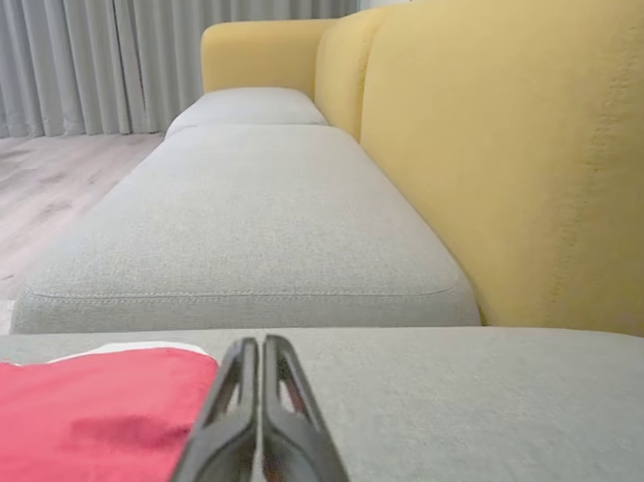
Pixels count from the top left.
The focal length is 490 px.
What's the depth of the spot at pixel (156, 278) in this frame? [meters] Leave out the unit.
0.541

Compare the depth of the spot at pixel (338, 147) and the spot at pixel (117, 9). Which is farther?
spot at pixel (117, 9)

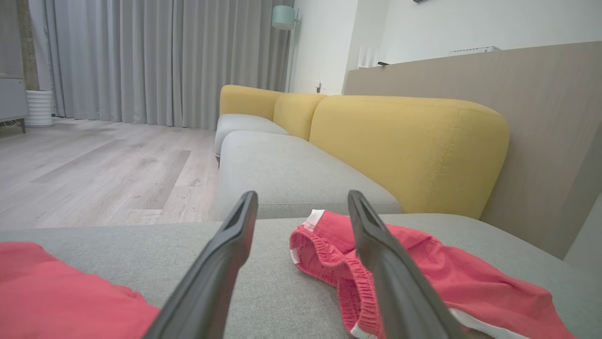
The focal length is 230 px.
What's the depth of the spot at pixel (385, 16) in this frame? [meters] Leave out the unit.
1.779

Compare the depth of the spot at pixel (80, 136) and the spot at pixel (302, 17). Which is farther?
spot at pixel (302, 17)

